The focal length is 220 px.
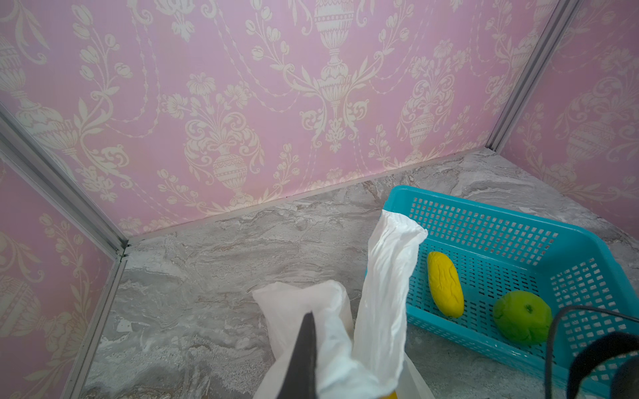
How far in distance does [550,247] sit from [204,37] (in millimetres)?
744

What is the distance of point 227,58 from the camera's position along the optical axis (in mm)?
434

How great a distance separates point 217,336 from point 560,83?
1.033 metres

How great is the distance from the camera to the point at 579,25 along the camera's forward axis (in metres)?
0.564

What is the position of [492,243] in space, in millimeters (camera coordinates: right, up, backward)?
(373, -95, -475)

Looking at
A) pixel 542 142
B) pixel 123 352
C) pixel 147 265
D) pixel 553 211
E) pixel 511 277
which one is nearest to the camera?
pixel 123 352

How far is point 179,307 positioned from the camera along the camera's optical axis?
446 mm

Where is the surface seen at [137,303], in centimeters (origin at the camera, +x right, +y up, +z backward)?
(-36.5, -20.5, -45.4)

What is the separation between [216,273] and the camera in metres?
0.494

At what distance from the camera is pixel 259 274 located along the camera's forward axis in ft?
1.600

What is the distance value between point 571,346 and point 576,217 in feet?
1.162

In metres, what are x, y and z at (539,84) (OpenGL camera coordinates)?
(0.665, 0.313, -0.667)

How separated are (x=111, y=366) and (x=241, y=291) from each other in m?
0.227

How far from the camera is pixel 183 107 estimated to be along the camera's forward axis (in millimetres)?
461

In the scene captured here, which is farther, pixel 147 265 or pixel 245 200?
pixel 245 200

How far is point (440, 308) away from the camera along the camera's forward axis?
39.4 cm

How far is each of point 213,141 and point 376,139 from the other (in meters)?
0.441

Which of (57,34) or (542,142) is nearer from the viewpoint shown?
(57,34)

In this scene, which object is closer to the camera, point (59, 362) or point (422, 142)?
point (59, 362)

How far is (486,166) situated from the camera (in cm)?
72.4

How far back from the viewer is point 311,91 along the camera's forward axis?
52.2 cm

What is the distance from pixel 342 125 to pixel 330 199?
0.635 ft

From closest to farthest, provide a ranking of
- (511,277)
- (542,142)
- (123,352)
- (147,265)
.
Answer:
(123,352), (511,277), (147,265), (542,142)
